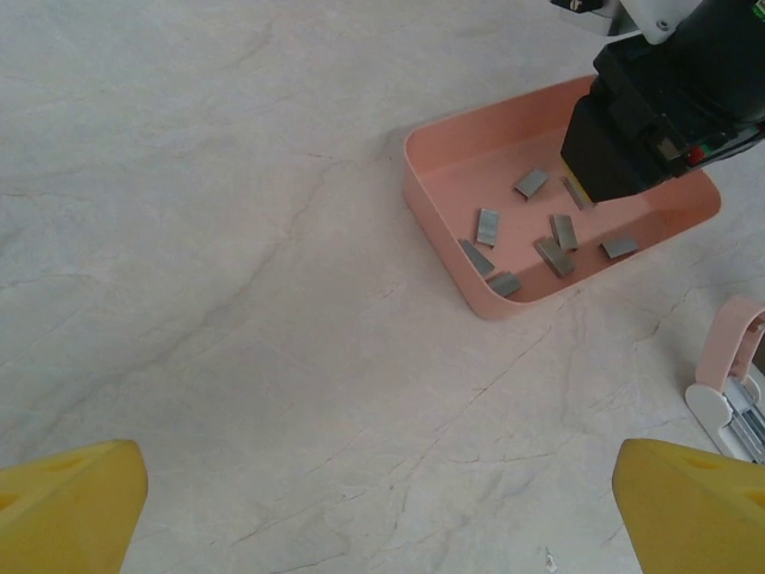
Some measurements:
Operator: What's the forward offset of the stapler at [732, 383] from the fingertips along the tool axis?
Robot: About 14.6 cm.
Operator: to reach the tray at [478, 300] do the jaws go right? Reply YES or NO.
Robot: YES.
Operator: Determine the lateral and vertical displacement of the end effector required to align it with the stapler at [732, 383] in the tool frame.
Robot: 20.3 cm to the right, 9.2 cm down.
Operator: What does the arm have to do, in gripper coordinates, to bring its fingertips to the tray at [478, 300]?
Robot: 5.9 cm to the right, 5.3 cm down, 17.3 cm forward.
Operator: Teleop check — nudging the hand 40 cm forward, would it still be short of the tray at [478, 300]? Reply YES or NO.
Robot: NO.
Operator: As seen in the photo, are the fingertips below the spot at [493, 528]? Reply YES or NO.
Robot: NO.
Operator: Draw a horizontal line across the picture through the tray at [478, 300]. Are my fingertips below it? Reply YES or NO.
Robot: YES.
